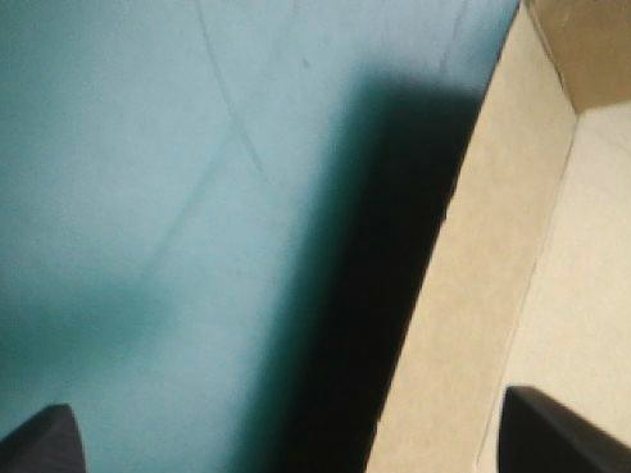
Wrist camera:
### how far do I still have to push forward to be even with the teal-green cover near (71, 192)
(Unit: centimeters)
8.7 cm more.

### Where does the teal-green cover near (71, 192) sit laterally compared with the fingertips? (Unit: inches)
2.5 in to the left or so.

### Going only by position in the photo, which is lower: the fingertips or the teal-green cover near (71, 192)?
The fingertips are lower in the photo.

